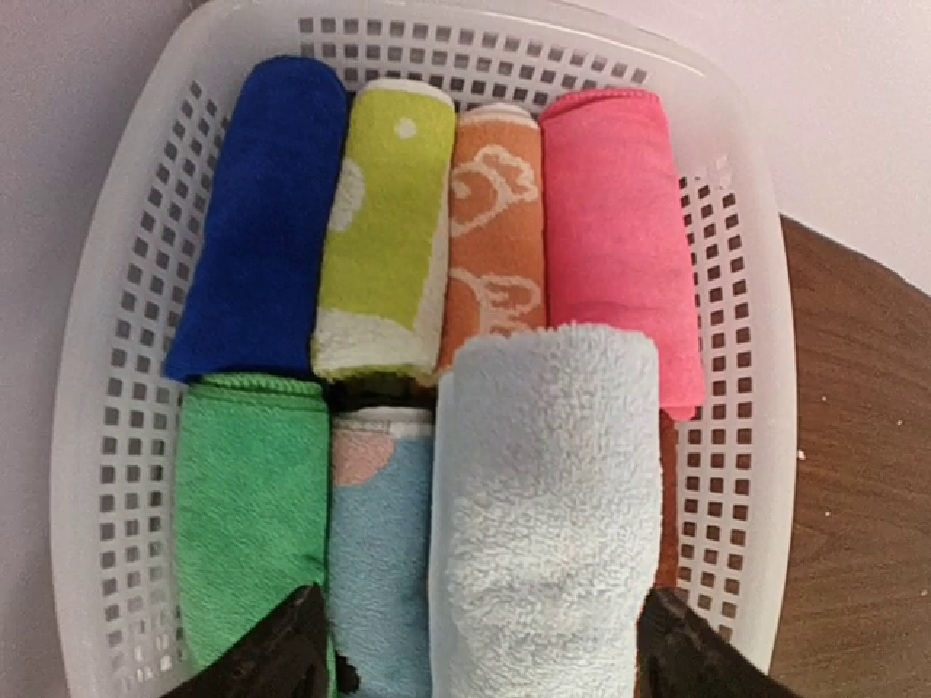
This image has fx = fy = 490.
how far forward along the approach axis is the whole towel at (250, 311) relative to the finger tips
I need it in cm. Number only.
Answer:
9
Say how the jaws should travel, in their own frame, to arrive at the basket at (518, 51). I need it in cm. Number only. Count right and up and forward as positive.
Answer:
[+2, +14, +17]
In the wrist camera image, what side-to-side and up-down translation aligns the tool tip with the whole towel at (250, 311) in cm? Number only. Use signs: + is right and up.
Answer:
[-8, +4]
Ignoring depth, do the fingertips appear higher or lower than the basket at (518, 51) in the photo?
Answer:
lower
